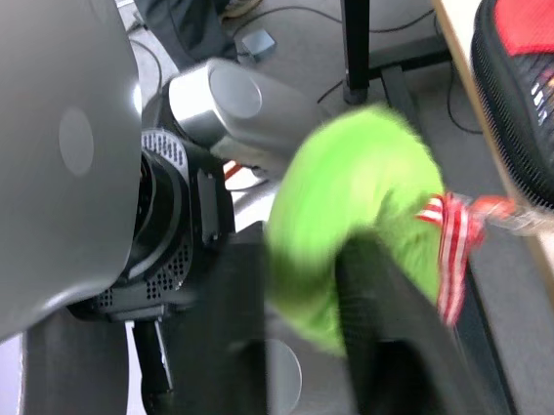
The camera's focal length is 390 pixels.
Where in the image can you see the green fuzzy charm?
(358, 218)
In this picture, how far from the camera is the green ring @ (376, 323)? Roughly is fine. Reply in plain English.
I can't see the green ring here.
